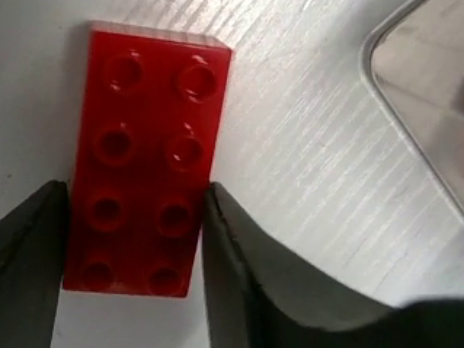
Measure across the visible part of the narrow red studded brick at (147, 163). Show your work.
Real size ≈ 3.2 cm
Edge pixels: (77, 155), (210, 171)
Size in the image = √((210 − 77)² + (171 − 155)²) = 134 px
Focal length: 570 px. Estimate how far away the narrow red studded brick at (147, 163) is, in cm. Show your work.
Depth = focal length × real size ÷ size in the image = 570 × 3.2 ÷ 134 = 13.6 cm
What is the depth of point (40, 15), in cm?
13.7
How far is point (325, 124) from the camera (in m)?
0.15
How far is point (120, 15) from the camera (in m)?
0.14
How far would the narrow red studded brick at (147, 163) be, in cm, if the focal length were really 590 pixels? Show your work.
Depth = focal length × real size ÷ size in the image = 590 × 3.2 ÷ 134 = 14.1 cm
